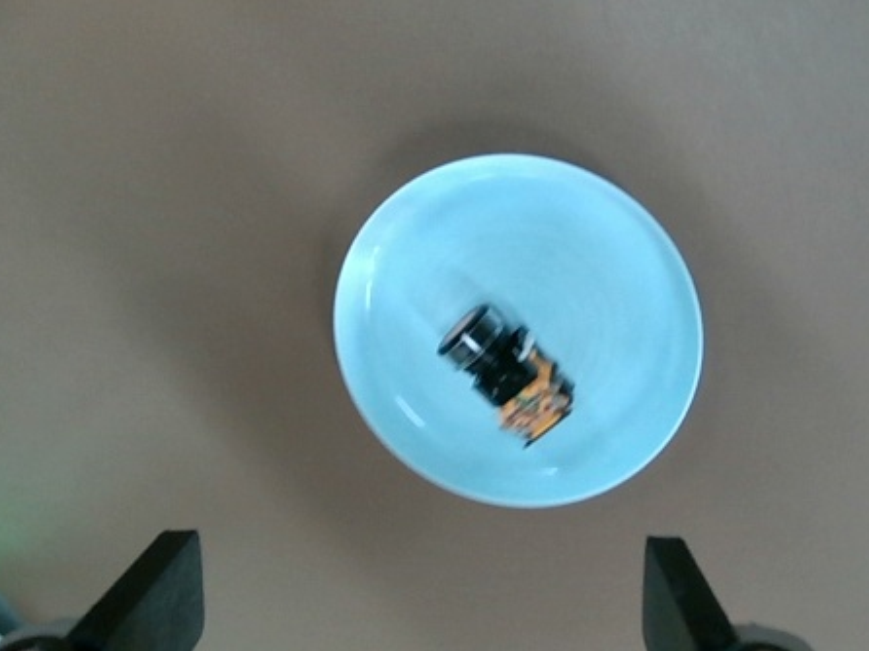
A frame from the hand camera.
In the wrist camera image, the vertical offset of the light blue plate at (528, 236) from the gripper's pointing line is 56 millimetres up.
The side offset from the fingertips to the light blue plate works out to 37 millimetres to the right.
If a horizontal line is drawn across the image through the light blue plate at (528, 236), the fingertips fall below it.
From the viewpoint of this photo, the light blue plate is 375 millimetres away.
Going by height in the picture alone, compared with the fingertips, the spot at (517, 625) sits lower.
